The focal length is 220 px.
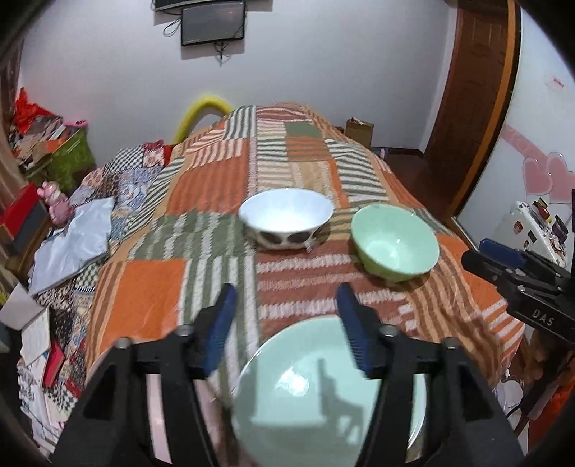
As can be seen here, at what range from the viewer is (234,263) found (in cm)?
30.5

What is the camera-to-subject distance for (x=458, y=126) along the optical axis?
141.4cm

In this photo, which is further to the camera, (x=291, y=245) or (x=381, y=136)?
(x=381, y=136)

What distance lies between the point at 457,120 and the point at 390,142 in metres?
0.77

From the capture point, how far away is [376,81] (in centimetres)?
139.5

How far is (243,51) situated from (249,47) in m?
0.04

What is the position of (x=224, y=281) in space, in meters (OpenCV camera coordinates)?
(-0.086, 0.066, 0.283)

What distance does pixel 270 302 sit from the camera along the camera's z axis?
10.05 inches

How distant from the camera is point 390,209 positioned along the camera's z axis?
34.6 centimetres

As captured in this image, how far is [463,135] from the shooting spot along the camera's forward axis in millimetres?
1395

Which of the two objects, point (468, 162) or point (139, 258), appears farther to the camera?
point (468, 162)

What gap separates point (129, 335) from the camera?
20.7 centimetres

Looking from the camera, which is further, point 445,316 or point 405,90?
point 405,90

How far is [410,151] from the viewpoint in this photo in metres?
2.04

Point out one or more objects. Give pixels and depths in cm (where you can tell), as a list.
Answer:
- pale green plate (288, 392): 17.5 cm
- pink plate (158, 402)
- striped patchwork quilt (212, 180): 44.1 cm

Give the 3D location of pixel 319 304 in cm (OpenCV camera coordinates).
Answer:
(3.7, 8.7, 25.6)

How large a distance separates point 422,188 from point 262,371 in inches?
76.64

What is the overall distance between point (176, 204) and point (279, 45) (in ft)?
4.50
